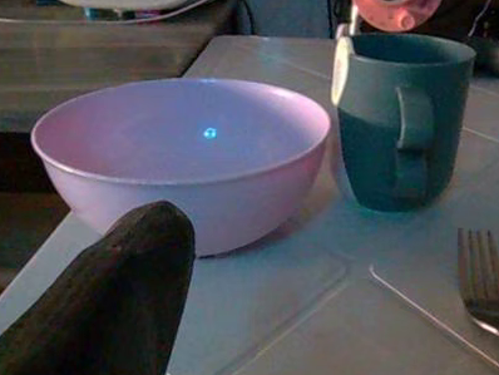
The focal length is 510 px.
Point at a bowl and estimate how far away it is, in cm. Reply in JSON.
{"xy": [223, 148], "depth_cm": 29.4}
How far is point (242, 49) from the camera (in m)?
0.617
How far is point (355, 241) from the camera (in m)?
0.266
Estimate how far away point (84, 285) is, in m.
0.067
